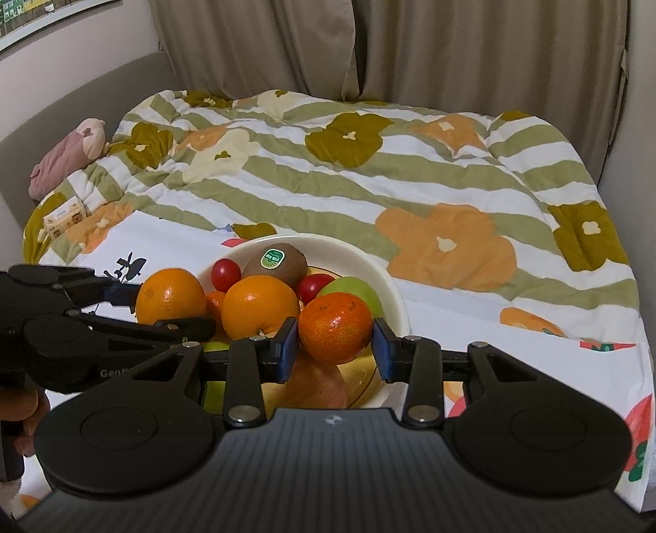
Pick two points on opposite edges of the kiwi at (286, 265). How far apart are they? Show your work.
Actual size ≈ 4.9 cm
Endpoints: (253, 257), (306, 271)
Size in the image = √((306 − 253)² + (271 − 257)²) = 55 px
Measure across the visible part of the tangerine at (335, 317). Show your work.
Actual size ≈ 3.2 cm
Endpoints: (335, 292), (335, 363)
Size in the image = 363 − 292 = 71 px
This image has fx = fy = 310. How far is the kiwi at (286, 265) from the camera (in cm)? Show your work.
Depth = focal length × actual size ÷ size in the image = 310 × 4.9 ÷ 55 = 27.6 cm
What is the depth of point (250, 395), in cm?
6.4
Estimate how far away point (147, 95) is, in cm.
117.5
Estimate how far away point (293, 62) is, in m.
1.125
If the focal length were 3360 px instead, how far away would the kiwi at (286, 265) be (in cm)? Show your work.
Depth = focal length × actual size ÷ size in the image = 3360 × 4.9 ÷ 55 = 299.3 cm
